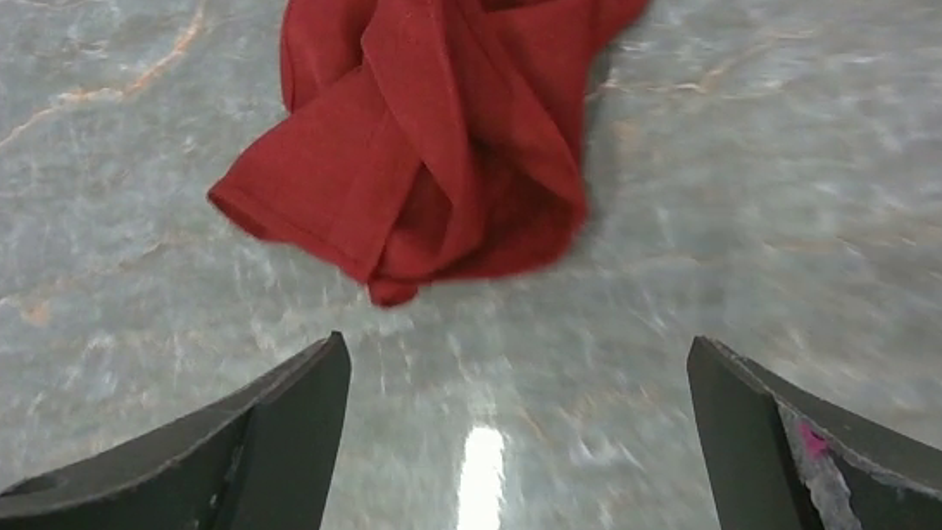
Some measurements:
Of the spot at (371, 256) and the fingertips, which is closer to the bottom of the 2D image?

The fingertips

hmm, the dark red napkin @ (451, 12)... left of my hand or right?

Left

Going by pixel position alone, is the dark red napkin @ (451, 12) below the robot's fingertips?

No

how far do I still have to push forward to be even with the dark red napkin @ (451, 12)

20.6 cm

